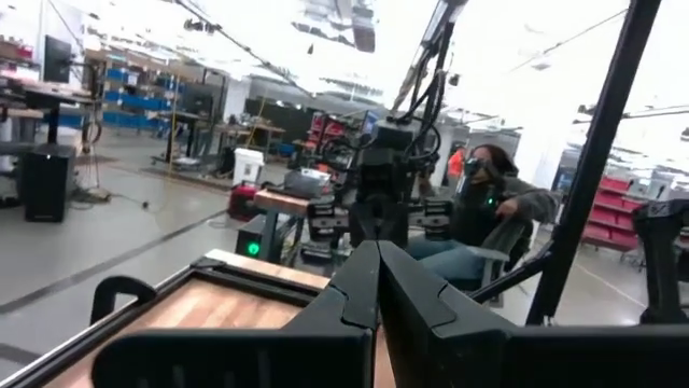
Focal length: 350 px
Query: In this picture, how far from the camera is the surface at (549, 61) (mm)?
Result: I'd estimate 4552 mm.
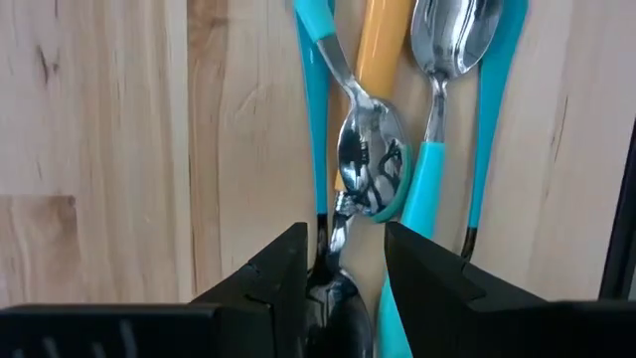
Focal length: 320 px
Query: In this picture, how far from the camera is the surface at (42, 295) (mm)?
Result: I'd estimate 137 mm.
